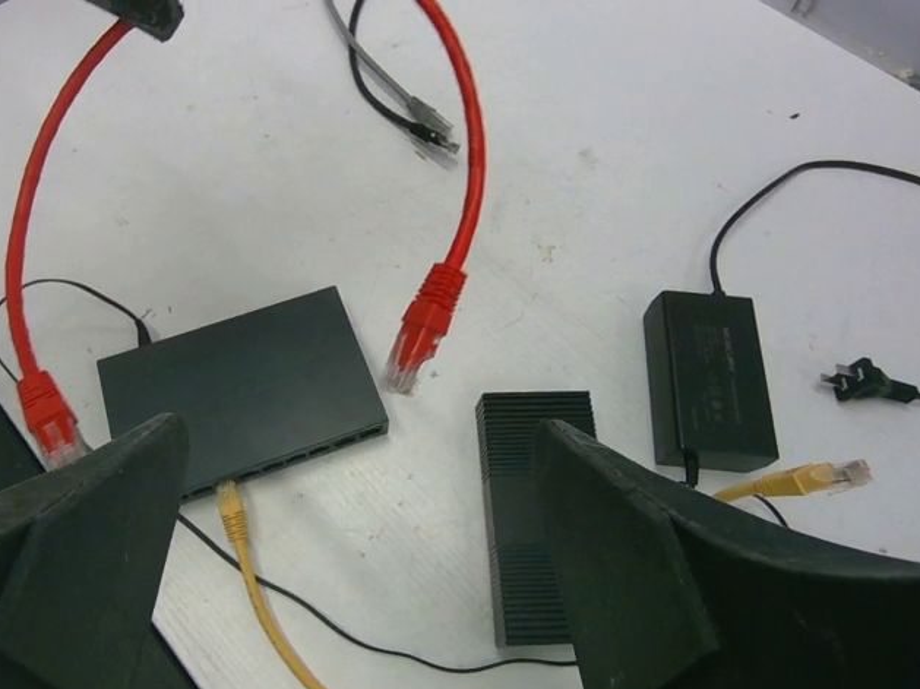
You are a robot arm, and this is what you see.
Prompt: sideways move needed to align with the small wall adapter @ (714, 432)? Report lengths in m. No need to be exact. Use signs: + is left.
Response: -0.20

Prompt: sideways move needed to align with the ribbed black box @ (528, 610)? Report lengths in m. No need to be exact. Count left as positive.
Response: -0.09

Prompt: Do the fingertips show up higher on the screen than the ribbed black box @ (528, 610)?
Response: Yep.

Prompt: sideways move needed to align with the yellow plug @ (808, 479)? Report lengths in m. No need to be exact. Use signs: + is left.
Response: -0.18

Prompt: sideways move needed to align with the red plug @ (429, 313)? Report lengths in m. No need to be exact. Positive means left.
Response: -0.02

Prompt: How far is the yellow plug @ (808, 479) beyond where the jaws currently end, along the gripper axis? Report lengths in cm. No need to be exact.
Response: 4

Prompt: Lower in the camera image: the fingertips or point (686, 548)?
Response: Point (686, 548).

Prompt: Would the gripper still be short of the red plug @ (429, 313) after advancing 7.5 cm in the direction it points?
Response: Nope.

